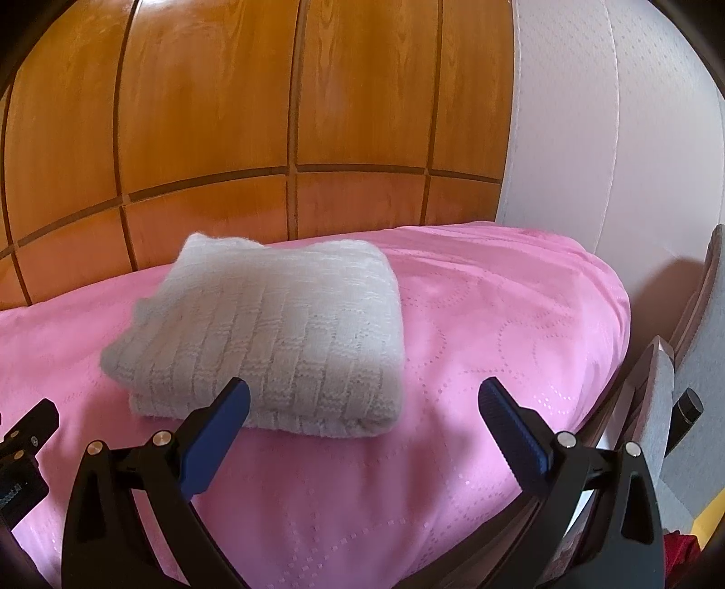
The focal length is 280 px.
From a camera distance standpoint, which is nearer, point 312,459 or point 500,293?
point 312,459

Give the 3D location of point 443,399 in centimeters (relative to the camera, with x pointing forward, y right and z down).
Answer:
(21.6, 6.9, 7.7)

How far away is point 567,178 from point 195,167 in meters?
1.104

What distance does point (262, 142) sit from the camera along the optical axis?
50.1 centimetres

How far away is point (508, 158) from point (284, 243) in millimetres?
908

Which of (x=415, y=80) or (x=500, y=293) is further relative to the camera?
(x=415, y=80)

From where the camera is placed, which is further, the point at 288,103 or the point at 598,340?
the point at 288,103

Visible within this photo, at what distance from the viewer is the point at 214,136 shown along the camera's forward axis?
442 mm

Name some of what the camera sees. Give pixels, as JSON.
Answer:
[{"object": "white wall", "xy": [612, 136]}, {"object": "grey chair", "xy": [693, 363]}]

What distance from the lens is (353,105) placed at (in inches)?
21.30

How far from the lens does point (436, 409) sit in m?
0.208

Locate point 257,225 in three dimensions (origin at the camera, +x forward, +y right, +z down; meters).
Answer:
(0.601, -0.239, -0.187)

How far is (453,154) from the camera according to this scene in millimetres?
764

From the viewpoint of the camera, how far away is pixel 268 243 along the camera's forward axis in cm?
63.8

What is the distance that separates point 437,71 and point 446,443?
88.0 centimetres

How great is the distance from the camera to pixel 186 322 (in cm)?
18.1

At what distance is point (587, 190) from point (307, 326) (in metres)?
1.014

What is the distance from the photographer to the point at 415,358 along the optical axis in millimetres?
258
